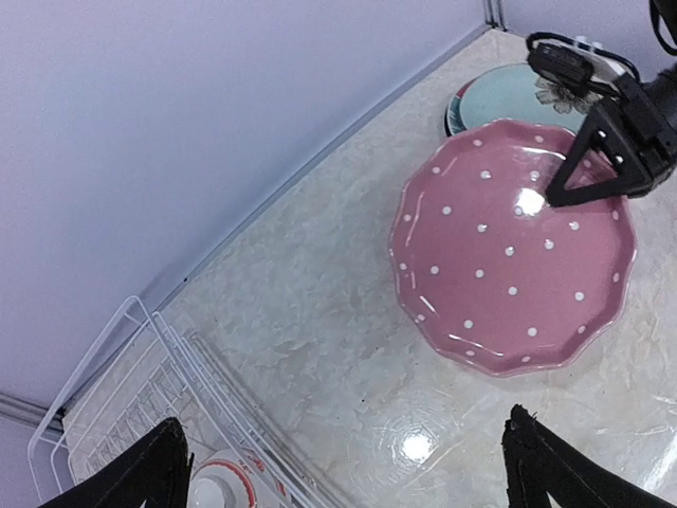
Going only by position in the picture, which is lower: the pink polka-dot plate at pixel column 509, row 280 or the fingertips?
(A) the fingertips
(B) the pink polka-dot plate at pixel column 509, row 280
(A) the fingertips
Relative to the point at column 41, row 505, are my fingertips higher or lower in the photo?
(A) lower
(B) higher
(B) higher
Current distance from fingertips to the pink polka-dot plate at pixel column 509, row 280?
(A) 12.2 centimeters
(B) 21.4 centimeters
(B) 21.4 centimeters
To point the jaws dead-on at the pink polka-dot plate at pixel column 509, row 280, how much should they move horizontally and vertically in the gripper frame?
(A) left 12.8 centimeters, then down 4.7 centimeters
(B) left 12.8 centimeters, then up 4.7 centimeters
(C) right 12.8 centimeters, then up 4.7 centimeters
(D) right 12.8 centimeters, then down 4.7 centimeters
(D) right 12.8 centimeters, then down 4.7 centimeters
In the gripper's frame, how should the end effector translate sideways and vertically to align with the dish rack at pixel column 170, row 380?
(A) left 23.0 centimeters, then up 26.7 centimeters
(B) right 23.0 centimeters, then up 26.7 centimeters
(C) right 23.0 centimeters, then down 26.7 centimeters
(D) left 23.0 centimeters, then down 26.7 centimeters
(D) left 23.0 centimeters, then down 26.7 centimeters
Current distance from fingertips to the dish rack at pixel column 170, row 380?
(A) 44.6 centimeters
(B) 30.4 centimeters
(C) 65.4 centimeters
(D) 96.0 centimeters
(A) 44.6 centimeters
